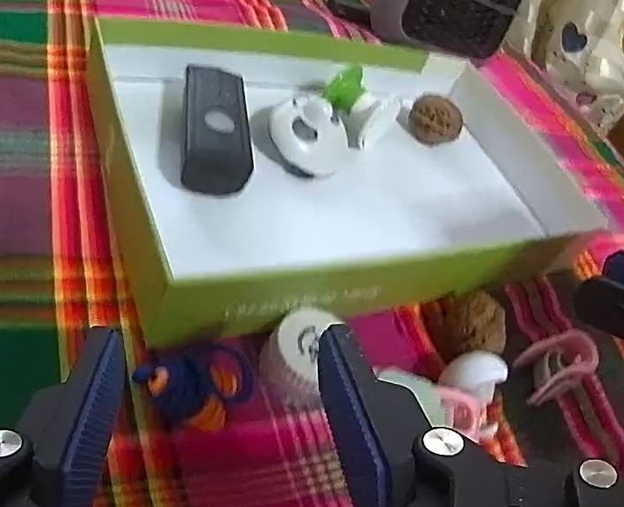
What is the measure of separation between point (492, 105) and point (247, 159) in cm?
19.3

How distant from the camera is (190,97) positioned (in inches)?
8.34

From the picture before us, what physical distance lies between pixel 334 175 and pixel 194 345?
0.388ft

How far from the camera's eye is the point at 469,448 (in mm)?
82

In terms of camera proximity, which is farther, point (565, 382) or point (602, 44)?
point (602, 44)

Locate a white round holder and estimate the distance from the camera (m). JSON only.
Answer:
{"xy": [307, 137], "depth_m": 0.238}

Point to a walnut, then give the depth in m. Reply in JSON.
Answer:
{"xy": [435, 118], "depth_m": 0.293}

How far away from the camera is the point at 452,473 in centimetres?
7.6

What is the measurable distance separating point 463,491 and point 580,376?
0.573 ft

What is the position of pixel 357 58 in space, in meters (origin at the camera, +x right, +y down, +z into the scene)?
(0.028, -0.109, 0.291)

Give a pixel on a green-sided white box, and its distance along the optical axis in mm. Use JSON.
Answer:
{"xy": [342, 291], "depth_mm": 177}

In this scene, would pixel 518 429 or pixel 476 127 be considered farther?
pixel 476 127

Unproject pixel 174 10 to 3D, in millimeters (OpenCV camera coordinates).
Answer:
(-83, -151, 302)

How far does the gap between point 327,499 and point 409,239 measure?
127 mm

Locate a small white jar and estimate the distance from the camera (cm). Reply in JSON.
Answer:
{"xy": [295, 342], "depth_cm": 16.3}

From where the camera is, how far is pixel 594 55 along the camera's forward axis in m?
0.77

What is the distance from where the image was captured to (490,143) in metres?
0.33

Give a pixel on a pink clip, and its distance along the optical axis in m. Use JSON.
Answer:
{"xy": [559, 359], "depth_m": 0.223}

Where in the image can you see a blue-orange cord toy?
(198,380)

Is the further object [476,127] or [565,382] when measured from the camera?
[476,127]

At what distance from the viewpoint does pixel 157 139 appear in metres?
0.22

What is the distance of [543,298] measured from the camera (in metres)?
0.26

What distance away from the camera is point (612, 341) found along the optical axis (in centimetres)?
26.3
